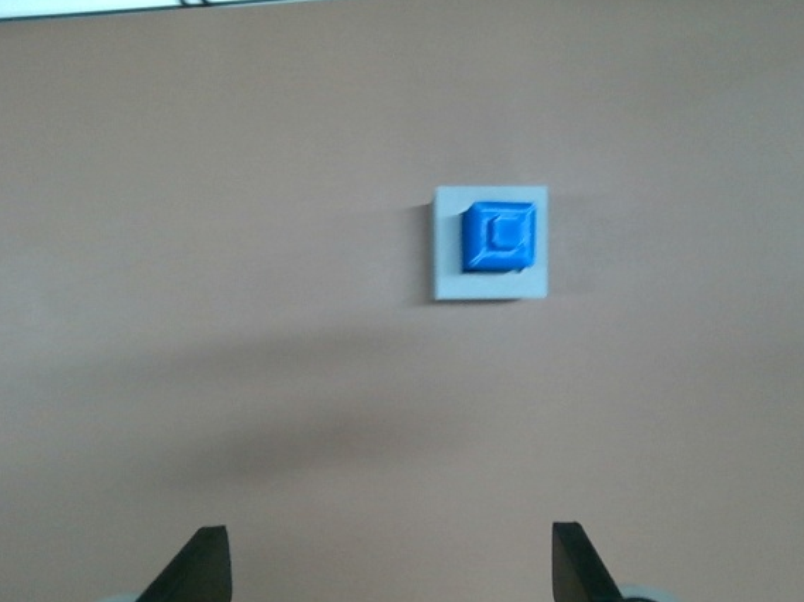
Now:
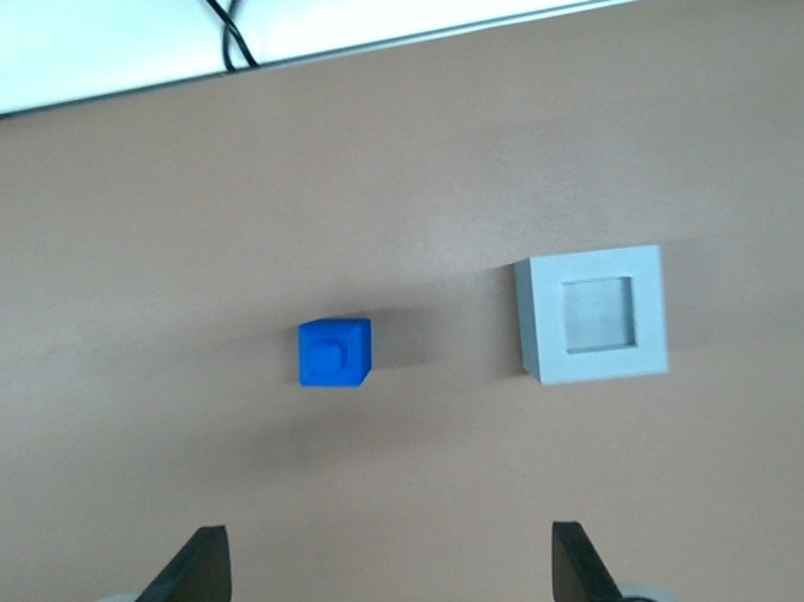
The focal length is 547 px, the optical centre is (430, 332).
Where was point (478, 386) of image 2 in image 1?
[390, 311]
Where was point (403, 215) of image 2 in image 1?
[332, 151]
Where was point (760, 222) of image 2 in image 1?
[646, 184]
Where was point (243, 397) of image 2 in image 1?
[172, 307]
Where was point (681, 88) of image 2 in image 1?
[585, 61]
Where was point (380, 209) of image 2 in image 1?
[312, 144]
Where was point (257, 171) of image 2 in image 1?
[200, 100]
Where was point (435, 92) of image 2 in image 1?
[369, 43]
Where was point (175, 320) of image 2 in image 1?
[113, 230]
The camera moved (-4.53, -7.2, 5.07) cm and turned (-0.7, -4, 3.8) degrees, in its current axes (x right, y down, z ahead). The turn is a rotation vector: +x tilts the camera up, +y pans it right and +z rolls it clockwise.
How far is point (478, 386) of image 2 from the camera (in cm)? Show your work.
In image 1: (390, 311)
Lens distortion: small
Corrected for the turn = (390, 311) rotated by (0.7, 4, -3.8) degrees = (427, 306)
Disparity in y = 306 − 386 = -80 px
Pixels from centre = 306 − 332 = -26 px
Depth = (focal length × move down − pixels from centre × move ahead) / disparity = (547 × (-7.2) − (-26) × 5.07) / (-80) = (-3938.4 − (-131.82)) / (-80) = -3806.58 / (-80) = 47.6 cm
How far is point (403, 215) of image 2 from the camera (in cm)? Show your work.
In image 1: (332, 151)
Lens distortion: small
Corrected for the turn = (332, 151) rotated by (0.7, 4, -3.8) degrees = (359, 151)
Disparity in y = 151 − 215 = -64 px
Pixels from centre = 151 − 332 = -181 px
Depth = (focal length × move down − pixels from centre × move ahead) / disparity = (547 × (-7.2) − (-181) × 5.07) / (-64) = (-3938.4 − (-917.67)) / (-64) = -3020.73 / (-64) = 47.2 cm
